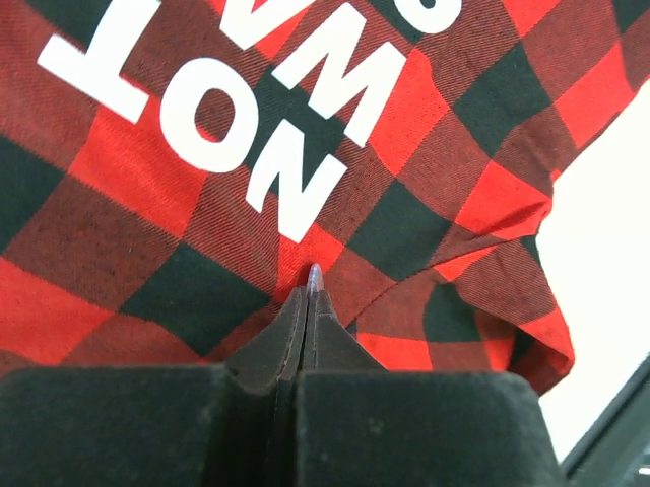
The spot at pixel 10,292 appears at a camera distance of 4.8 in.
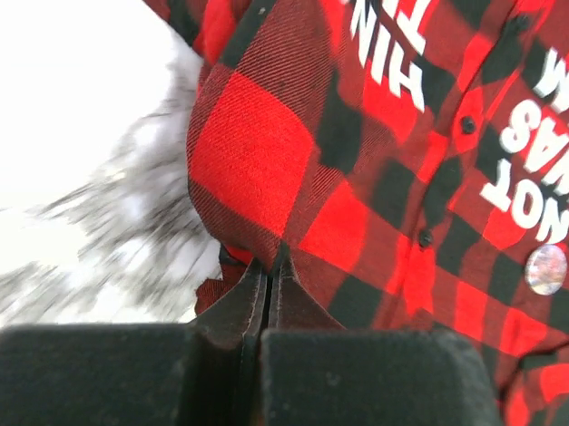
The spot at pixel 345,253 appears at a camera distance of 8.3 in.
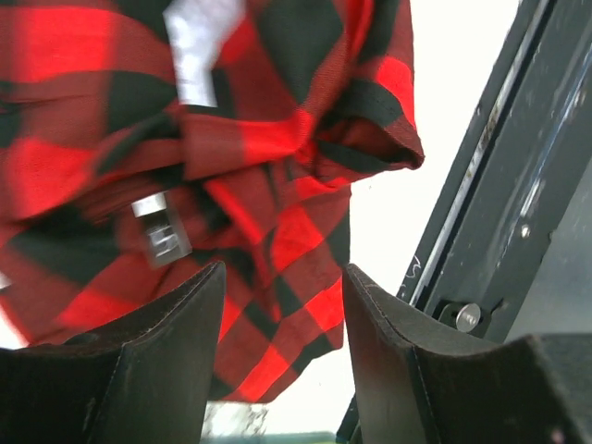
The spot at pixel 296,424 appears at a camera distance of 12.3 in.
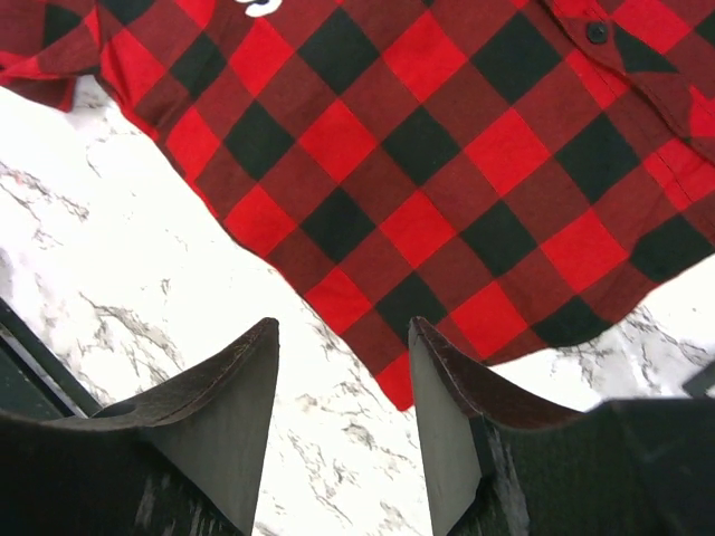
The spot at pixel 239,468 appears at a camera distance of 3.9 in.
